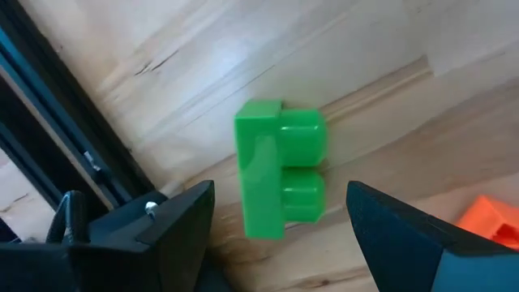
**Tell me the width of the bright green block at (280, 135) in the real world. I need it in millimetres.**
37 millimetres

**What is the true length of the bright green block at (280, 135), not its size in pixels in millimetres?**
67 millimetres

